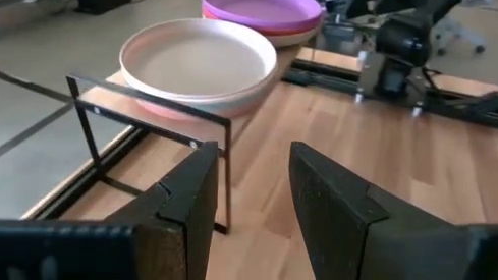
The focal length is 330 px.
### Forward distance along the approach axis, fingertips to the pink plate at (156, 107) in meters?
0.223

### Give me the side offset to the pink plate at (156, 107), measured from the fingertips. Give it in meters.
left by 0.086

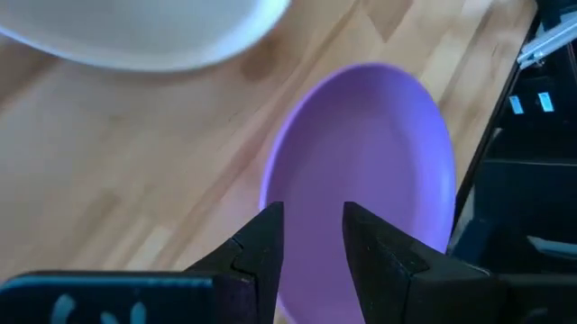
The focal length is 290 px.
### Forward distance along the approach axis, fingertips to the purple plate at (370, 171) in meters?
0.120

### Give me the side offset to the purple plate at (370, 171), measured from the fingertips. Give it in meters.
right by 0.053

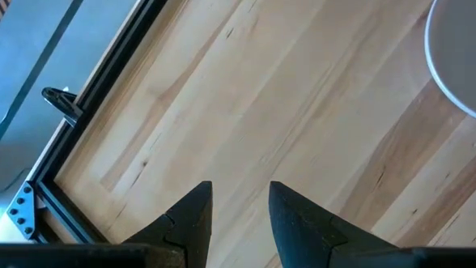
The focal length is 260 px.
### Forward distance along the approach axis, fingertips to the white plate at (452, 57) in meters?
0.169

### Give me the side offset to the white plate at (452, 57), measured from the fingertips. Give it in meters.
right by 0.214

